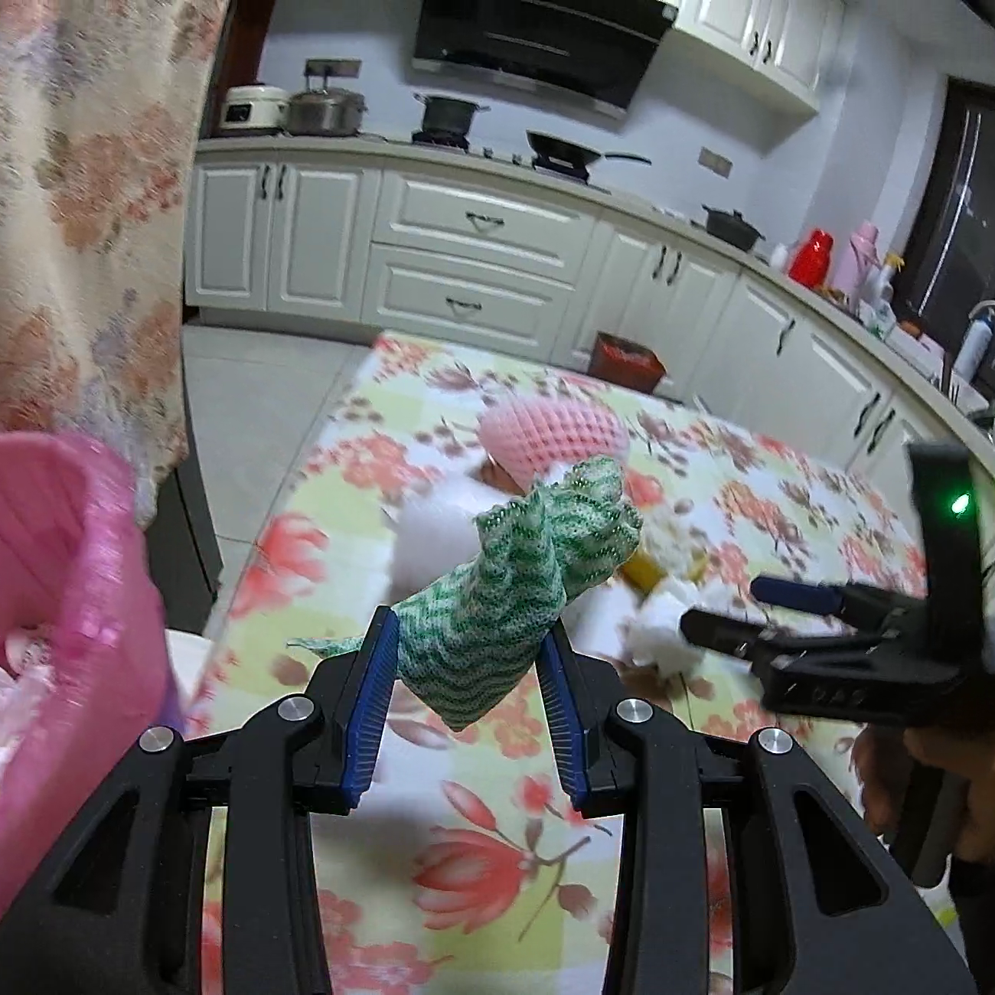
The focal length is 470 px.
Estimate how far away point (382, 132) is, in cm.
147.9
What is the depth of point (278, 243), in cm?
140.3
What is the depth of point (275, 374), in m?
1.476
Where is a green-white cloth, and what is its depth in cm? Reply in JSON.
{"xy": [472, 634], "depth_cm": 10.3}
